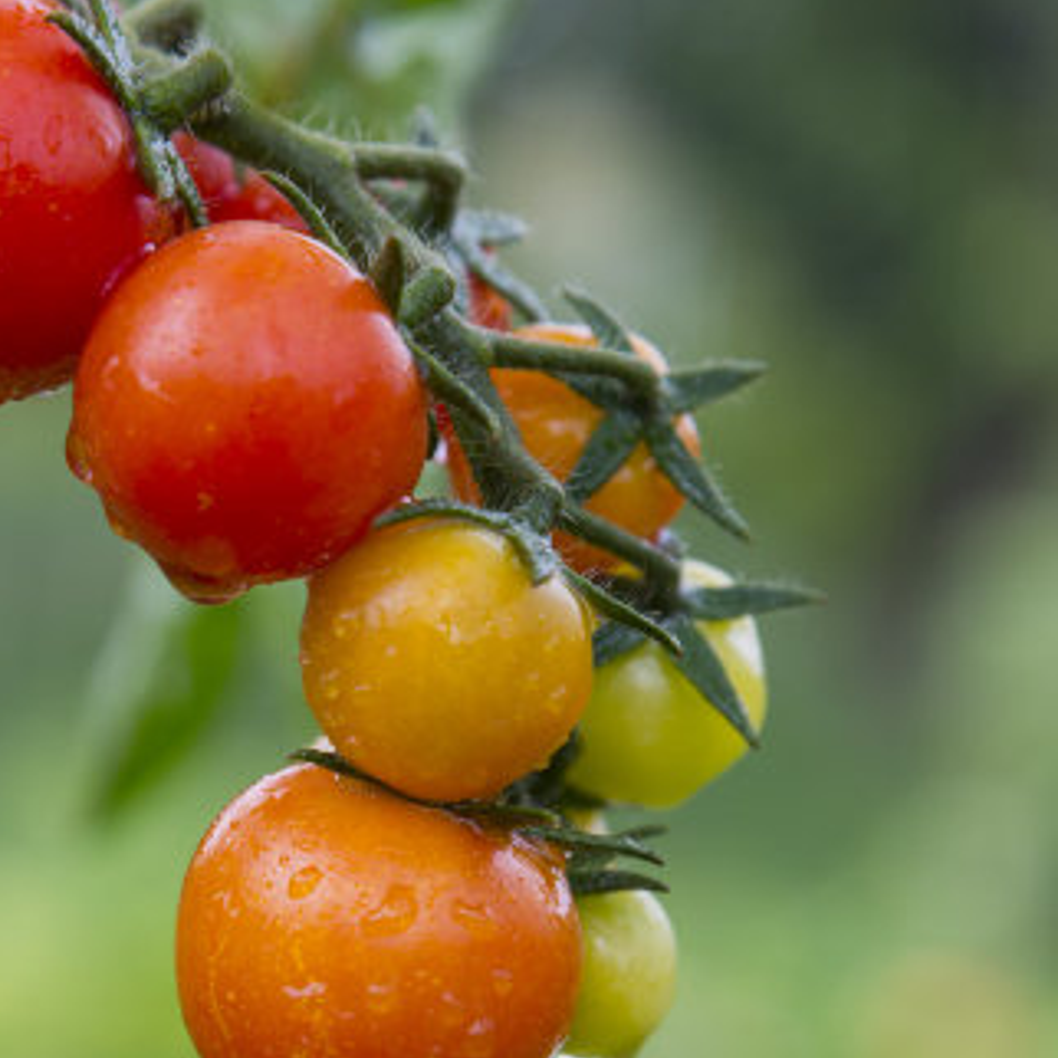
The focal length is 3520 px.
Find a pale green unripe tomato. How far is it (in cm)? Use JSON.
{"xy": [668, 714], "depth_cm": 26.7}
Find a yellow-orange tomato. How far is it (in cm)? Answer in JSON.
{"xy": [372, 964], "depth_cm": 25.2}
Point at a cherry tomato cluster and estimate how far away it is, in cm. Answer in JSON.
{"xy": [297, 474], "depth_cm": 24.6}
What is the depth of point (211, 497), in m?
0.249
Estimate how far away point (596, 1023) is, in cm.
27.0
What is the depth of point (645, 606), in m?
0.269
